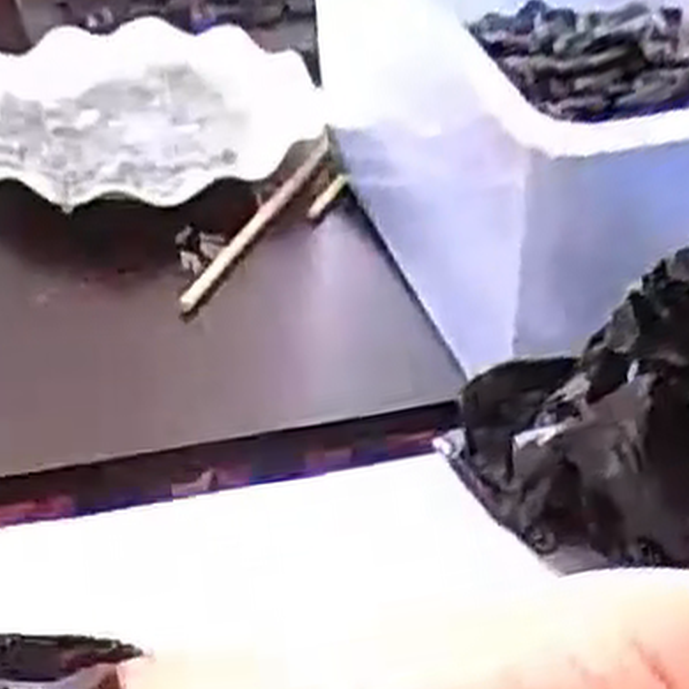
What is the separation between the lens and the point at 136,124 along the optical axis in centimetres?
68.7

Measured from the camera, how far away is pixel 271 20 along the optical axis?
0.799 meters

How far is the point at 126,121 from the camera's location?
0.687m

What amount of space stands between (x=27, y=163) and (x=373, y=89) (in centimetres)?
18.0

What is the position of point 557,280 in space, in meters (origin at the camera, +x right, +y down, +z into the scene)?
(0.077, -0.022, 0.503)

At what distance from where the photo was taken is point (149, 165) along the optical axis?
0.639 metres

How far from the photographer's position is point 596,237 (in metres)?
0.486

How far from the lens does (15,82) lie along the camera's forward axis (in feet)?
2.296

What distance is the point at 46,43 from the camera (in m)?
0.728

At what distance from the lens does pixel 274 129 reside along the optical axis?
71.2 centimetres

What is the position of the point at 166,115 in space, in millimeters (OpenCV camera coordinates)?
(-93, -117, 702)

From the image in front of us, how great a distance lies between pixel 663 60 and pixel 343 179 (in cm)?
15.2

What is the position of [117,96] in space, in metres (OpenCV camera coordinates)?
(-0.120, -0.129, 0.708)

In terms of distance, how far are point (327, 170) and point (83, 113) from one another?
0.133 m

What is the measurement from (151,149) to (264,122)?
0.080 metres

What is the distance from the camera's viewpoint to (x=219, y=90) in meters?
0.732
